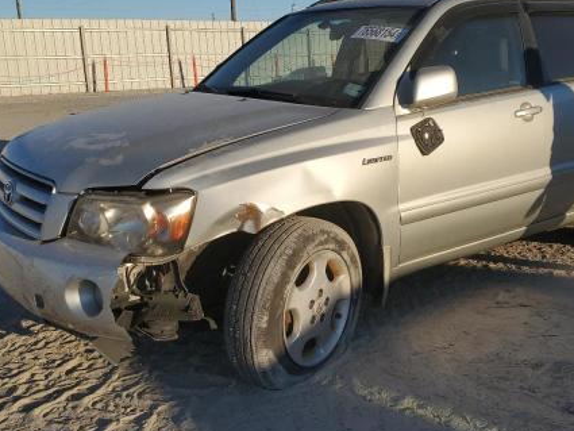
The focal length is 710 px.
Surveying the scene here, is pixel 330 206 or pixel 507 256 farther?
pixel 507 256

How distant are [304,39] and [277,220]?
1716mm

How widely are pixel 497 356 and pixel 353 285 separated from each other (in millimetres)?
790

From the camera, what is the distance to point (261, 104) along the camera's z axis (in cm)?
364

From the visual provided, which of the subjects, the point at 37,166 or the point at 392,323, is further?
the point at 392,323

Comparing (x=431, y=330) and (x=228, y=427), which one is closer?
(x=228, y=427)

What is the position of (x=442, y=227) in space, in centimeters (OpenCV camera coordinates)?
(80, 6, 364)

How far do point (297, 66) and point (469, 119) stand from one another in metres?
1.08

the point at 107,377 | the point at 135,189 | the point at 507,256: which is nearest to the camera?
the point at 135,189

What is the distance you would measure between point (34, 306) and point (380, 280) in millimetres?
1565

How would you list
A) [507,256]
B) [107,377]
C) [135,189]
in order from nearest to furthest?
1. [135,189]
2. [107,377]
3. [507,256]

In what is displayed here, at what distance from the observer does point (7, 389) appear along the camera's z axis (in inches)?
129

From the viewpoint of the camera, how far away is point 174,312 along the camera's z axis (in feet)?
9.71

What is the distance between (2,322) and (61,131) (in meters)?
1.18

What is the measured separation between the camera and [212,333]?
3.81 m

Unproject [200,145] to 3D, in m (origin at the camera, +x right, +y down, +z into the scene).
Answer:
(-0.37, -0.30, 3.06)

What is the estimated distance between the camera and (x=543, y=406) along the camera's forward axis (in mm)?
2928

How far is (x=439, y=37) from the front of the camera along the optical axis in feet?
12.1

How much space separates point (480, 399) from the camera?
301 cm

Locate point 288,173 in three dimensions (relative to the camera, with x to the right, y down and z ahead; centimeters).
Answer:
(1, -18, 301)

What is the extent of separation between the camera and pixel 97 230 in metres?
2.88

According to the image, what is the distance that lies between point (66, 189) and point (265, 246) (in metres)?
0.84

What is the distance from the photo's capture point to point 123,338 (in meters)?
2.97
